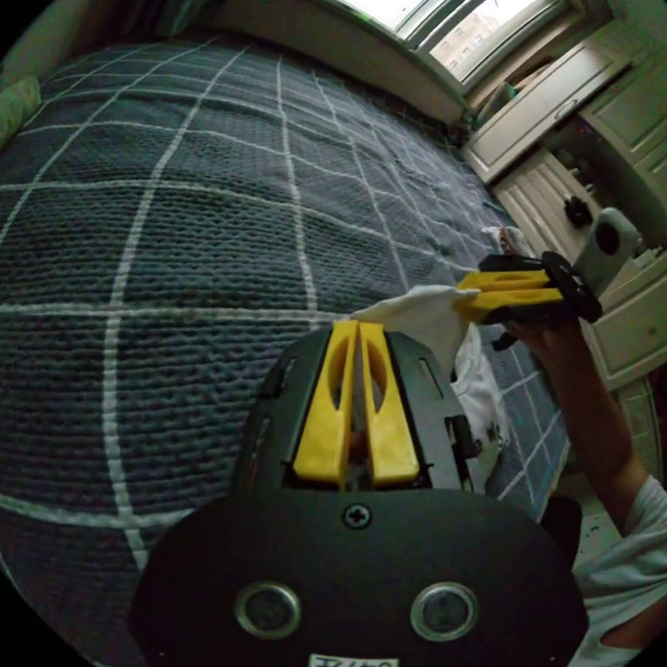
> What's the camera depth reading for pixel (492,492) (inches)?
Roughly 11.5 in from the viewpoint.
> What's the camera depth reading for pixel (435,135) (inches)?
Roughly 51.8 in from the viewpoint.
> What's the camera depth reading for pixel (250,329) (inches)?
Roughly 8.8 in from the viewpoint.
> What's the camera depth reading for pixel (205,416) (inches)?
Roughly 6.9 in from the viewpoint.
